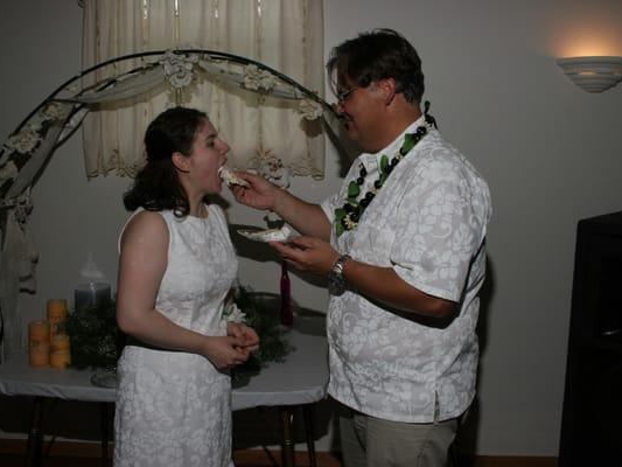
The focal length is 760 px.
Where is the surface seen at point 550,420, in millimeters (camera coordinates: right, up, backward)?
(1116, -874, -3524)

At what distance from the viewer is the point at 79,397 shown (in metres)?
2.74

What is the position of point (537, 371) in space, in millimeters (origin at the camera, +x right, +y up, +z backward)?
(1046, -639, -3489)

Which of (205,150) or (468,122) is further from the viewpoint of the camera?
(468,122)

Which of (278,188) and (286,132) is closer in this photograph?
(278,188)

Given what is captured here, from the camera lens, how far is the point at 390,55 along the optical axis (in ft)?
6.27

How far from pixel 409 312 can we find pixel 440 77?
1.72 meters

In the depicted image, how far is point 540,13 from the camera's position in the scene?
10.7ft

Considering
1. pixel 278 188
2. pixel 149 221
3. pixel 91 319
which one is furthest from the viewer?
pixel 91 319

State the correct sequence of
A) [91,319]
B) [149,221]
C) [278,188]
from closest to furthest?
[149,221] < [278,188] < [91,319]

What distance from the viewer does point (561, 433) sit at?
2.84 meters

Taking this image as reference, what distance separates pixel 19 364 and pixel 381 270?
1797 millimetres

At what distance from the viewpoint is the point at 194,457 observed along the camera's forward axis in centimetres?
212

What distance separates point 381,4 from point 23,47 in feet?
5.27

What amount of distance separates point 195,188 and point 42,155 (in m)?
1.38

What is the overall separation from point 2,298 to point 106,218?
1.85ft

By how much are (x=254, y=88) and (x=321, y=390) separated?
4.08 feet

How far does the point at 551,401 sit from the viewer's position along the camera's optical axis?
3510mm

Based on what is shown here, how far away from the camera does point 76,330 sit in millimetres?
2965

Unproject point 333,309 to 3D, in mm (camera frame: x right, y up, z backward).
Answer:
(60, -206, -2039)

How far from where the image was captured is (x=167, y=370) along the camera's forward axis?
209cm

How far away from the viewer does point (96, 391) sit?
8.89 feet

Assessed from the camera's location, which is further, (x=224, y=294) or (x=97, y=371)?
(x=97, y=371)
